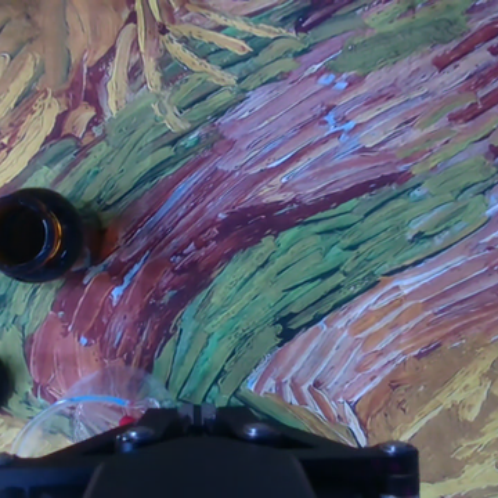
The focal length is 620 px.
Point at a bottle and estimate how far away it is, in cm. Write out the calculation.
Location: (36, 240)
Endpoints: (37, 188), (37, 281)
Size in the image = 281 − 188 = 93 px
Real size ≈ 5.1 cm
Depth = focal length × real size / size in the image = 620 × 5.1 / 93 = 34.0 cm
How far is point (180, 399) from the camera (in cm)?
42.6
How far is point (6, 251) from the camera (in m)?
0.33
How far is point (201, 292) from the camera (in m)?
0.43
